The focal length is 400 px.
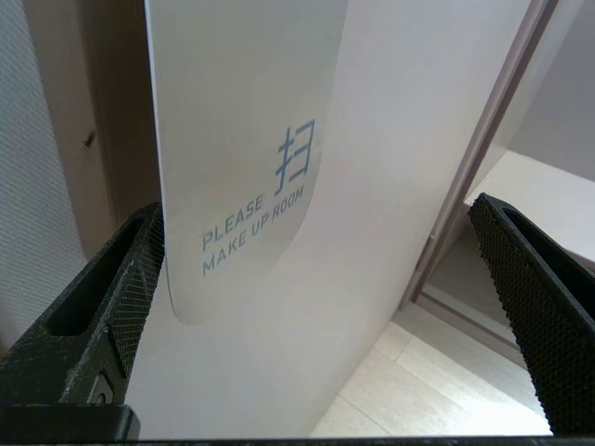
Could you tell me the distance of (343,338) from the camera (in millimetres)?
752

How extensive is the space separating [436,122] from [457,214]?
22.04 inches

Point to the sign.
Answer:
(236,186)

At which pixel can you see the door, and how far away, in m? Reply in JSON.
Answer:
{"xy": [385, 155], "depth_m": 0.465}

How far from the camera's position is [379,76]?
0.356 meters

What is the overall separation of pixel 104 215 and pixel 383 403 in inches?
42.06

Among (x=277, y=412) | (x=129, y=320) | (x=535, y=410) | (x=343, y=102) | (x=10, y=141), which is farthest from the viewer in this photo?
(x=535, y=410)

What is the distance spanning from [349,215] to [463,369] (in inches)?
37.63

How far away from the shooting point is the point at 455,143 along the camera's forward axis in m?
0.795

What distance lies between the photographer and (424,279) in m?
1.261

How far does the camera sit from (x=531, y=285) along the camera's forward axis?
0.299 feet

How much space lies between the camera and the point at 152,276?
10.7 cm

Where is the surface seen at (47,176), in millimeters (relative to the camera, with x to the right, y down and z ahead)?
(-88, -16, 138)

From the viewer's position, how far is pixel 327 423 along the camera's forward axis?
98.4cm

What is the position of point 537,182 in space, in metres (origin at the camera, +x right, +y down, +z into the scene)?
(0.691, -0.117, 1.180)

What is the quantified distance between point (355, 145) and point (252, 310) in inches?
7.02

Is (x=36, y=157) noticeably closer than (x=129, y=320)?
No

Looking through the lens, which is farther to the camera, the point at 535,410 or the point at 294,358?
the point at 535,410

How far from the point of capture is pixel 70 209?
150 millimetres
